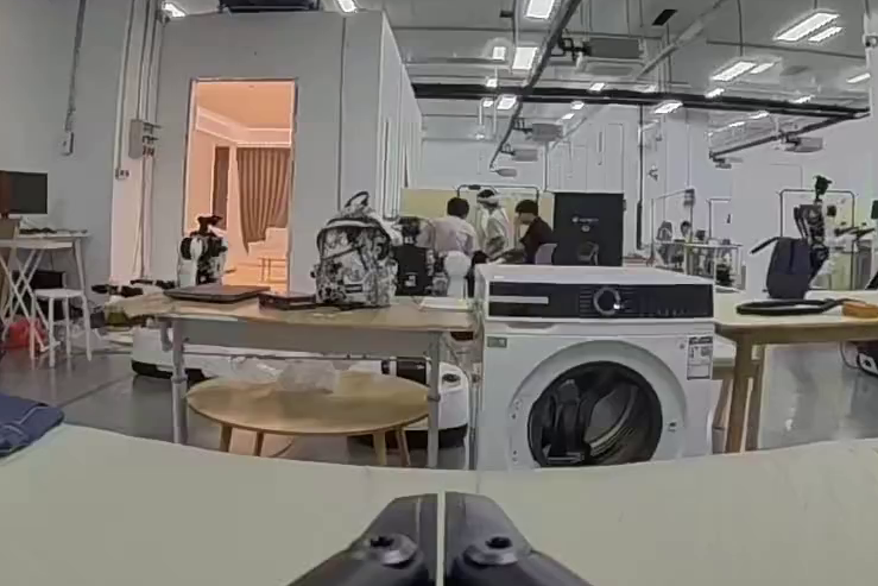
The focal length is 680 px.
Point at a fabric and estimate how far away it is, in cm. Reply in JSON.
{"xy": [265, 170], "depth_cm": 692.3}
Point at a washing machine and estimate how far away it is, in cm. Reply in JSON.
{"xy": [589, 360], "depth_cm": 160.3}
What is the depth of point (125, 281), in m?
6.079
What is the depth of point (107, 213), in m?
5.880
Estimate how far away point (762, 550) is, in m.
0.729
